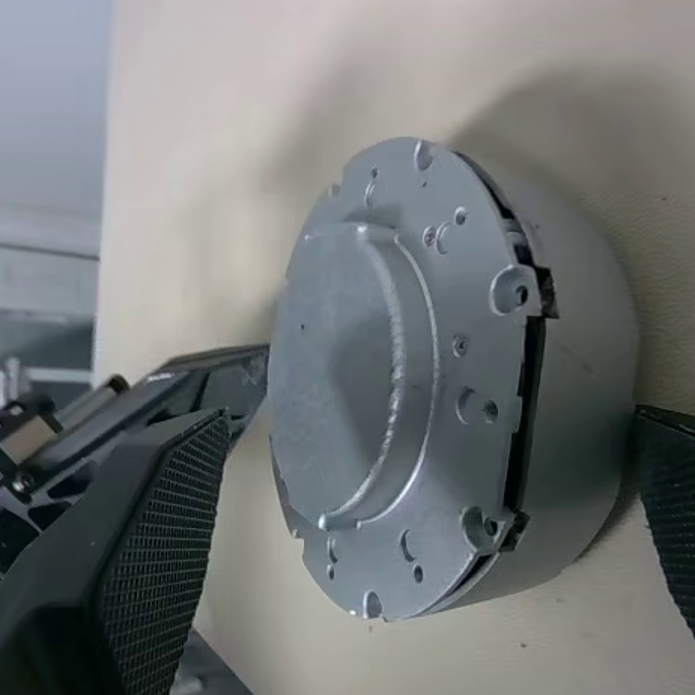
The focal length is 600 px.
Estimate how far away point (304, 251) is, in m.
0.123
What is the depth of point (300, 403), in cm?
12.8
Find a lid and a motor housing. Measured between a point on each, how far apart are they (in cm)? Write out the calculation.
Lid: pixel (381, 378), depth: about 9.8 cm
Motor housing: pixel (567, 391), depth: about 8.3 cm
Offset in the image plane: about 2.5 cm
Depth offset = 9.8 - 8.3 = 1.5 cm
Straight-line distance = sqrt(offset in the image plane^2 + depth offset^2) = sqrt(2.5^2 + 1.5^2) = 2.9 cm
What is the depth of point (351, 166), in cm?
11.9
